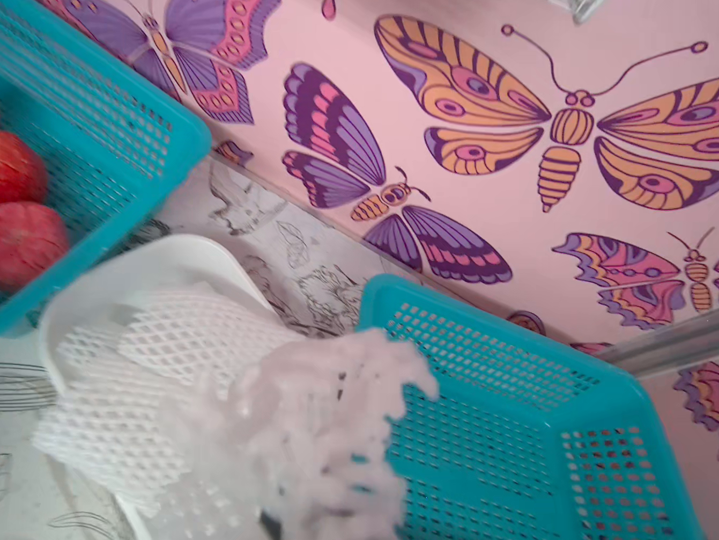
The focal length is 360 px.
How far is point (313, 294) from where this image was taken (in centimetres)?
43.3

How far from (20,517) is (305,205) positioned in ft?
1.37

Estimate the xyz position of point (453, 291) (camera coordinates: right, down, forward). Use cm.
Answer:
(13.5, 2.9, 57.1)

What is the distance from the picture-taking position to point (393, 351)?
0.10 metres

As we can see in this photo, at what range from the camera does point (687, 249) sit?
453 millimetres

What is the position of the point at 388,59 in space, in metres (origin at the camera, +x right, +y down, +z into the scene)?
(0.027, -0.197, 0.370)

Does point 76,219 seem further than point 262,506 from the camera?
Yes

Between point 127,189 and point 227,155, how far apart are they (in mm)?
152

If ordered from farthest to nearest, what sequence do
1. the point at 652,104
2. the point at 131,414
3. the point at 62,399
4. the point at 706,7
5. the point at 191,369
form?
1. the point at 652,104
2. the point at 706,7
3. the point at 191,369
4. the point at 131,414
5. the point at 62,399

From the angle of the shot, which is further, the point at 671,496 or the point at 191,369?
the point at 671,496

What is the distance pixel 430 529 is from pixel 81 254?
1.248 feet

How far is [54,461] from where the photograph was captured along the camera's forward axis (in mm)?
246

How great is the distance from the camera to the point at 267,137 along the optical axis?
457mm

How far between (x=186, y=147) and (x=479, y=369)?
1.273 feet

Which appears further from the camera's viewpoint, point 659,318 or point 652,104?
point 659,318

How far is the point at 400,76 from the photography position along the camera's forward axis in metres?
0.38

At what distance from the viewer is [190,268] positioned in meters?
0.33

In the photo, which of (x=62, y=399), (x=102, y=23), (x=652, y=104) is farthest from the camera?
(x=102, y=23)

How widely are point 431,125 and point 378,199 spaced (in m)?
0.11

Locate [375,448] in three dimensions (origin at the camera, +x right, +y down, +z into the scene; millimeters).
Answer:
(3, 35, 79)

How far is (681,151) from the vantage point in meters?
0.38

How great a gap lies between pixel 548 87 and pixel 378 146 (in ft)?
0.56

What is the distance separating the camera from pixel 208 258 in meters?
0.33
